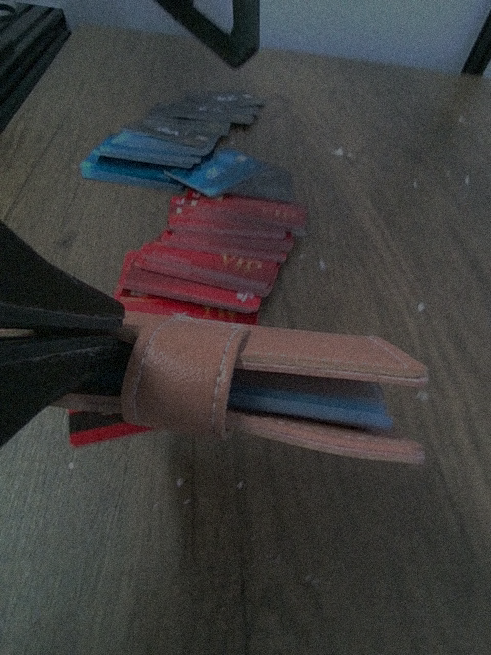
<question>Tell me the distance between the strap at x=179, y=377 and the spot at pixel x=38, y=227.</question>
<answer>10.0 inches</answer>
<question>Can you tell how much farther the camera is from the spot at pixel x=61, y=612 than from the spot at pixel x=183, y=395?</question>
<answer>2.5 inches</answer>
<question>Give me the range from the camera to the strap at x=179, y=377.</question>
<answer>3.2 inches</answer>
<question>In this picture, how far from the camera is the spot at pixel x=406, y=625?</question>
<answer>6.1 inches</answer>
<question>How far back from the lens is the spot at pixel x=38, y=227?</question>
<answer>11.1 inches</answer>
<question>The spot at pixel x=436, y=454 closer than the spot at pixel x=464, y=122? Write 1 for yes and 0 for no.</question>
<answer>1</answer>
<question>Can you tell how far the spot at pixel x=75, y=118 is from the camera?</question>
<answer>15.7 inches</answer>
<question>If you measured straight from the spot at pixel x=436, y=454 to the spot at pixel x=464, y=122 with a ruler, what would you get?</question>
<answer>20.5 inches</answer>
